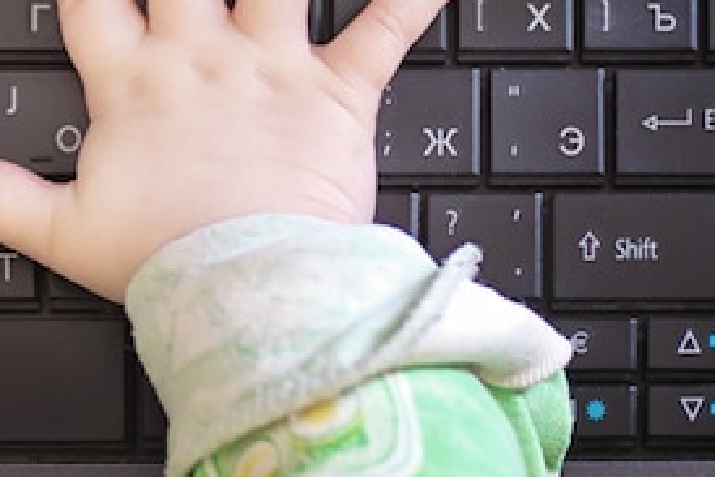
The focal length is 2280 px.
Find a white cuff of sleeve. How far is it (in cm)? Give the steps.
Pixel: (311, 327)
Edge pixels: (134, 337), (557, 332)
Size in the image = sqrt((557 - 134)**2 + (337 - 332)**2) = 423 px
True size ~ 6.0 cm
Depth = focal length * true size / size in the image = 2280 * 6.0 / 423 = 32.3 cm
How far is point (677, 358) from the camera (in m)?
0.35
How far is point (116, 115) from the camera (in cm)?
34.6
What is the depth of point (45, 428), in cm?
35.1
